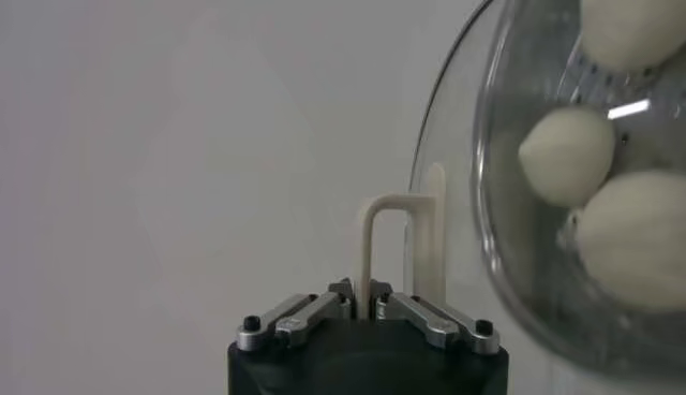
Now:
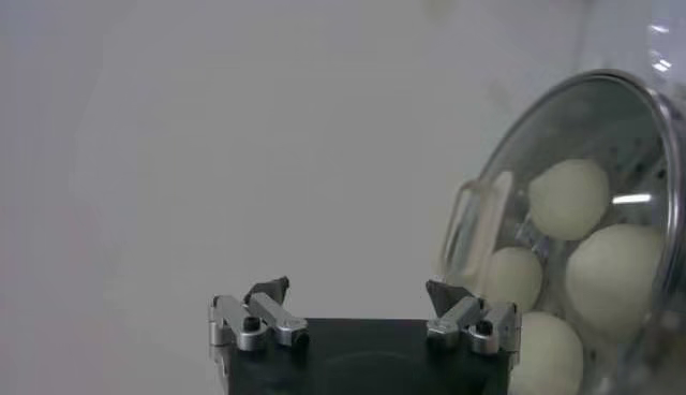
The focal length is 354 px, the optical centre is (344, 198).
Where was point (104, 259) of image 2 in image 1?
[53, 303]
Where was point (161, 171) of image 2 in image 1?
[86, 179]
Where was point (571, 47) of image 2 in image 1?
out of view
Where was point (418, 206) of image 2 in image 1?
[406, 128]
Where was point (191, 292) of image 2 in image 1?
[171, 309]
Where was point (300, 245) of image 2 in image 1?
[282, 214]
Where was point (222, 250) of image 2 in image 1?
[192, 249]
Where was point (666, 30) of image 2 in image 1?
out of view
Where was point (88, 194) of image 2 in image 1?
[4, 234]
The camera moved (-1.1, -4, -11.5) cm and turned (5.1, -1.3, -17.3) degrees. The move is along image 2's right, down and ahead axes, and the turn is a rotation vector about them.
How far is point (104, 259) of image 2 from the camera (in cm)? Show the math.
In image 1: (53, 303)
Lens distortion: small
With the camera's turn undone = (53, 303) rotated by (-5.1, 1.3, 17.3) degrees = (38, 244)
Disparity in x = 38 − 104 = -66 px
Pixels from centre = 38 − 344 = -306 px
Depth = (focal length × move right − pixels from centre × move ahead) / disparity = (354 × (-1.1) − (-306) × (-11.5)) / (-66) = (-389.4 − 3519) / (-66) = -3908.4 / (-66) = 59.2 cm
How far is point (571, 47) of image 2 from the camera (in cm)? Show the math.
In image 1: out of view, so can't triangulate
Depth ≈ 69.5 cm
